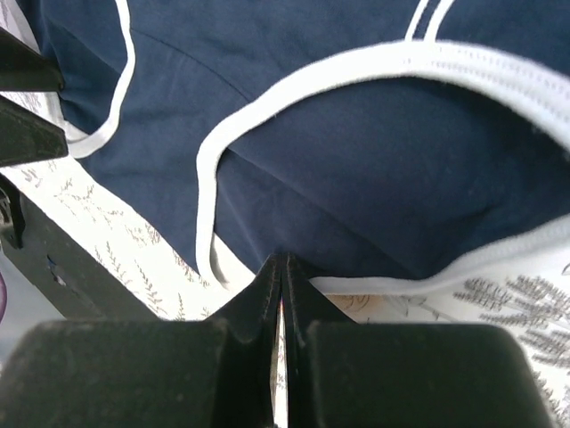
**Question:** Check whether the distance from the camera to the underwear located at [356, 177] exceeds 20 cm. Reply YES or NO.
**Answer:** NO

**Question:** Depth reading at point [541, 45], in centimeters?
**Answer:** Around 8.3 cm

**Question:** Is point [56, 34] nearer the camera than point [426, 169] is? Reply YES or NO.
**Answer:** NO

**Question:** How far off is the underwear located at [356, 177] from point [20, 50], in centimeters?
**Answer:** Around 19.3 cm

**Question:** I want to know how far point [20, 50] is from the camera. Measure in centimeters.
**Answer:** Around 18.4 cm

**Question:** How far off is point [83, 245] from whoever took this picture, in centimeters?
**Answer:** Around 26.5 cm

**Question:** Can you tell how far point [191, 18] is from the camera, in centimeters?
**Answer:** Around 13.4 cm

